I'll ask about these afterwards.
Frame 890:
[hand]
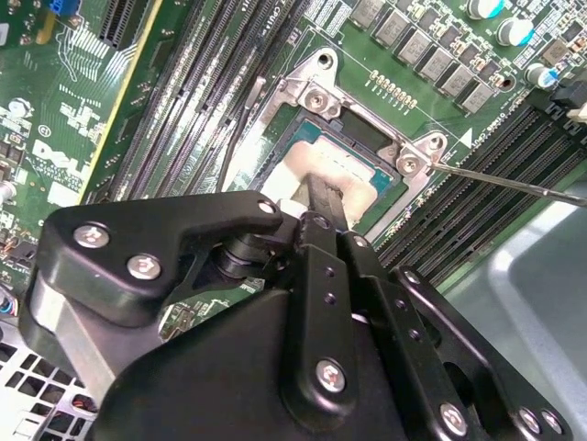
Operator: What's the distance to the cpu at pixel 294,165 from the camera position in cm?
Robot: 15 cm.
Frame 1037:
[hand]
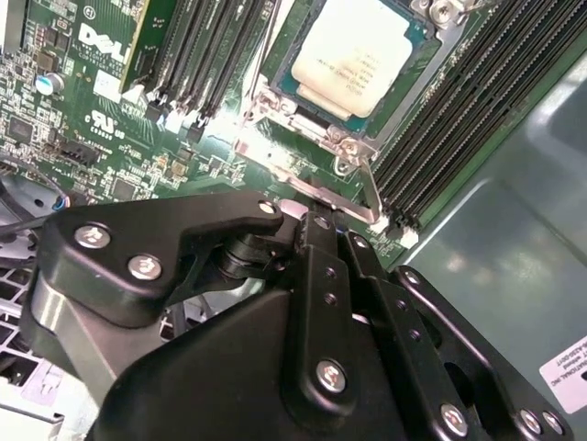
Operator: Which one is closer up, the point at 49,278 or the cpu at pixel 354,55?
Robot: The point at 49,278.
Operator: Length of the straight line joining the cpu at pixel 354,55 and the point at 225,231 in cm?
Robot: 11 cm.
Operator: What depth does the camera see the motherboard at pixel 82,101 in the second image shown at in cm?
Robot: 18 cm.
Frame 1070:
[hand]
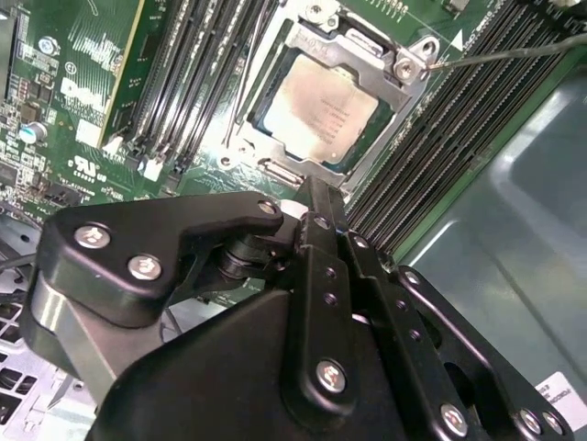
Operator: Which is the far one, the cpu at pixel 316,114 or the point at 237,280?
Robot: The cpu at pixel 316,114.
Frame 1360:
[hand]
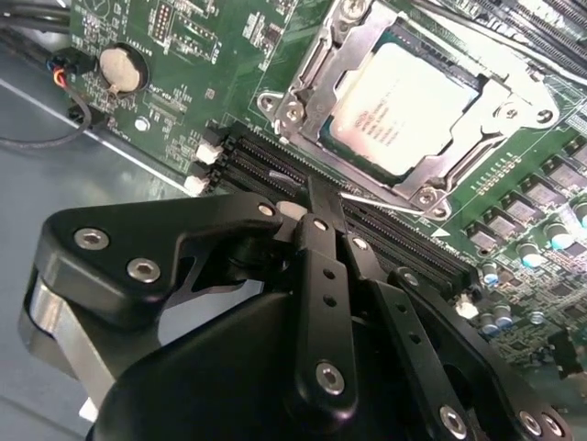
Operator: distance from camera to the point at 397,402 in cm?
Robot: 7 cm.
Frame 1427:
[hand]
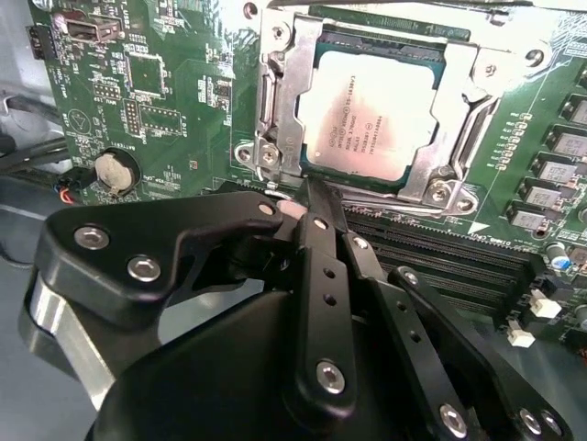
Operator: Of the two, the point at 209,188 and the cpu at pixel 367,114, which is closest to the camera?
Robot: The cpu at pixel 367,114.
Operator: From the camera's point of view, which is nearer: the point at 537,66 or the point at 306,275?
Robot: The point at 306,275.
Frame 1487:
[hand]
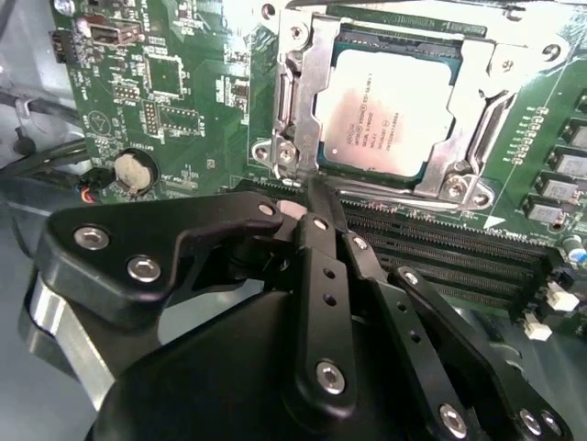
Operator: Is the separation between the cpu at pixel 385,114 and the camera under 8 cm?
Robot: No.
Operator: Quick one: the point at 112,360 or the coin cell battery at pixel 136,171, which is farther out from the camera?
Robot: The coin cell battery at pixel 136,171.
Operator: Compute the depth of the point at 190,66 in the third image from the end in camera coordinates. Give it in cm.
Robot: 16 cm.
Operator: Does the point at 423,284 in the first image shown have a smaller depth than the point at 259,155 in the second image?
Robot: Yes.
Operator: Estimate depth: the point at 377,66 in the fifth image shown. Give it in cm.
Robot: 12 cm.
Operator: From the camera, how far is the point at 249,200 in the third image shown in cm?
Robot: 12 cm.
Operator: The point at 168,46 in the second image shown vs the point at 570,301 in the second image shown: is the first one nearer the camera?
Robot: No.
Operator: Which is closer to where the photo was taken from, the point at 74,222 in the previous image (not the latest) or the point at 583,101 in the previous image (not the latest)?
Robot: The point at 74,222 in the previous image (not the latest).
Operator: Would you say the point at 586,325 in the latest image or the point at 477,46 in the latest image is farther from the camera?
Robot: The point at 586,325 in the latest image.
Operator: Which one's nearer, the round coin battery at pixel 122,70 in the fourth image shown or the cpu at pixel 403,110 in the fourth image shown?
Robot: The cpu.
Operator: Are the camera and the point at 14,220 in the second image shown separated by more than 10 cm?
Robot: Yes.
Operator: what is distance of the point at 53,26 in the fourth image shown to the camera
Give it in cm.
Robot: 18 cm.
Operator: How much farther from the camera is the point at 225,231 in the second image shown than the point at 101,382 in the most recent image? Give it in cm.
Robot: 4 cm.
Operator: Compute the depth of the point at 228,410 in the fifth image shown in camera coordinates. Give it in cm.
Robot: 6 cm.
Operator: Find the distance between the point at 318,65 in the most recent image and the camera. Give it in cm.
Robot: 13 cm.
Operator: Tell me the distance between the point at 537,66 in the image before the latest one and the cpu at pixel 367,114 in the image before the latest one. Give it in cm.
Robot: 5 cm.
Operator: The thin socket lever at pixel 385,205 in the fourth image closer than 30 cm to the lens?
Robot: Yes.
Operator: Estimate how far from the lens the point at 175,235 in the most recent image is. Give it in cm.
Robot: 8 cm.
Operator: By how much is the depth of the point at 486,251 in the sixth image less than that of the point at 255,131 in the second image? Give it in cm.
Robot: 3 cm.
